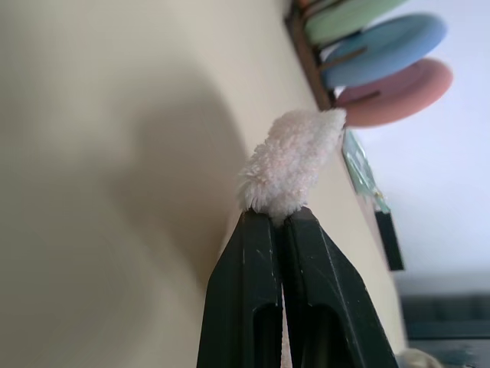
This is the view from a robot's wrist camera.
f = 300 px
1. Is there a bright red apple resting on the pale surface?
No, there is no red apple on the surface.
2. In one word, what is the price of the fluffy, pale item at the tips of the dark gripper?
Unknown
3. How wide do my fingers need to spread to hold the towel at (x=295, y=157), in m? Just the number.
0.020
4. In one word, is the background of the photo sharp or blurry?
Blurry
